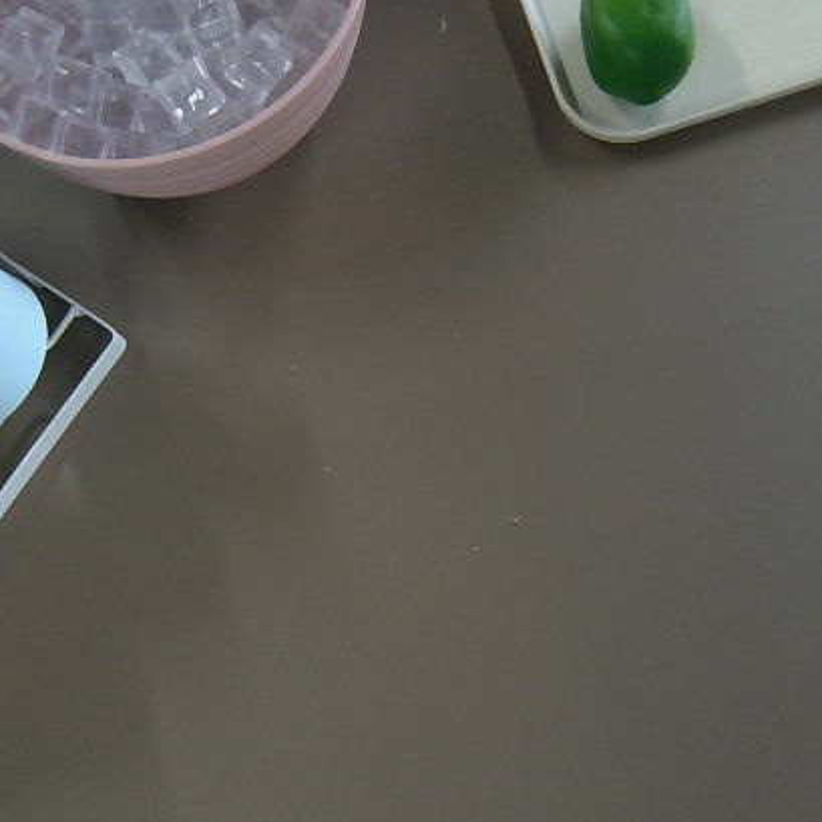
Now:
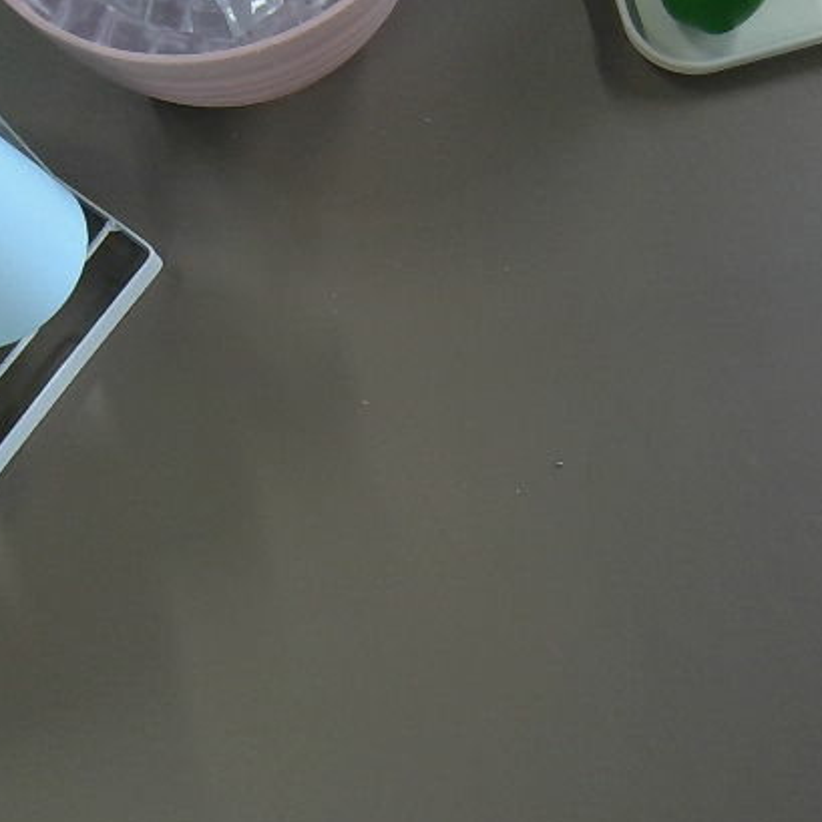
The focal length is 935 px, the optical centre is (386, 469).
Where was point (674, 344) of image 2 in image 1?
[617, 401]
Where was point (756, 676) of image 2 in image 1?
[709, 720]
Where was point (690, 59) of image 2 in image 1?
[621, 129]
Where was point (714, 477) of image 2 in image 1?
[660, 528]
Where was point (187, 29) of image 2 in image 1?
[137, 128]
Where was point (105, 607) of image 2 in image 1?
[81, 678]
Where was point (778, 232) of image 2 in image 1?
[712, 289]
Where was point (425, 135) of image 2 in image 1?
[372, 211]
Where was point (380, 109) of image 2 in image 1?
[329, 188]
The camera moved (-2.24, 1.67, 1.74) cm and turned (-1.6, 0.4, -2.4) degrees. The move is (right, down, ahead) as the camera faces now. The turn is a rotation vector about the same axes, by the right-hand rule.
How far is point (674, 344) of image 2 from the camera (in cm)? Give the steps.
Match in image 1: (617, 401)
Lens distortion: small
Corrected for the turn = (617, 401) rotated by (1.6, -0.4, 2.4) degrees = (614, 384)
Shift in x = 614 - 674 = -60 px
Pixels from centre = 614 - 386 = 228 px
Depth = (focal length × move right - pixels from centre × move ahead) / shift = (935 × (-2.24) - 228 × 1.74) / (-60) = (-2094.4 - 396.72) / (-60) = -2491.12 / (-60) = 41.5 cm
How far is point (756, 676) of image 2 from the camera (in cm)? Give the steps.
Match in image 1: (709, 720)
Lens distortion: small
Corrected for the turn = (709, 720) rotated by (1.6, -0.4, 2.4) degrees = (689, 705)
Shift in x = 689 - 756 = -67 px
Pixels from centre = 689 - 386 = 303 px
Depth = (focal length × move right - pixels from centre × move ahead) / shift = (935 × (-2.24) - 303 × 1.74) / (-67) = (-2094.4 - 527.22) / (-67) = -2621.62 / (-67) = 39.1 cm
